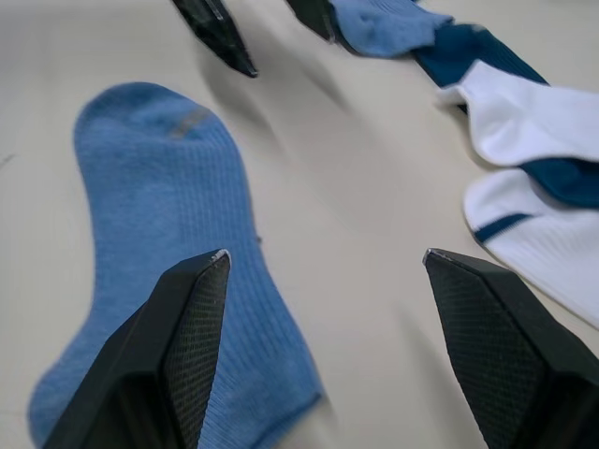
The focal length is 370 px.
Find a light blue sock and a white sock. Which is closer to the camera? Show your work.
Light blue sock: at (381, 28), depth ≈ 29.3 cm
White sock: at (525, 121), depth ≈ 23.1 cm
Compare the depths: 23.1 < 29.3
Closer to the camera: white sock
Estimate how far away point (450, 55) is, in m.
0.281
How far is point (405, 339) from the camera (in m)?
0.155
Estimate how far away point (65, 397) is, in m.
0.130
